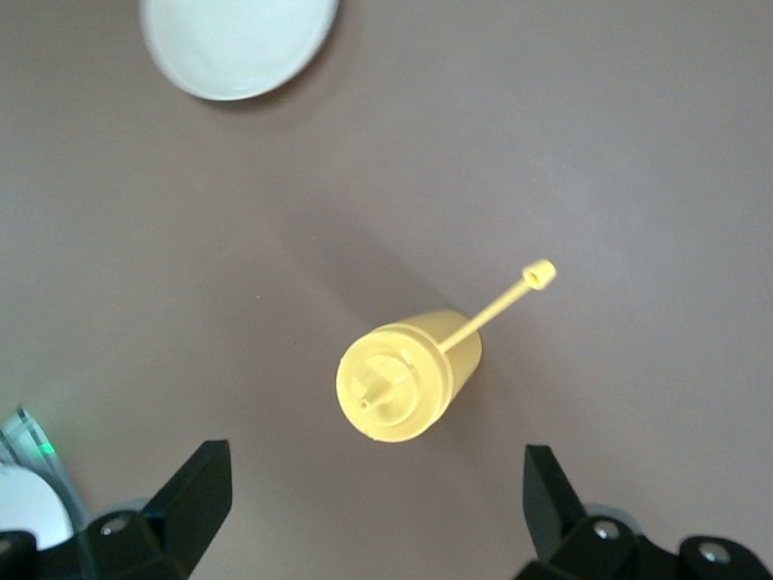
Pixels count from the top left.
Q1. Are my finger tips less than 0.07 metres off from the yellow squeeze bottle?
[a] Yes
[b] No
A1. b

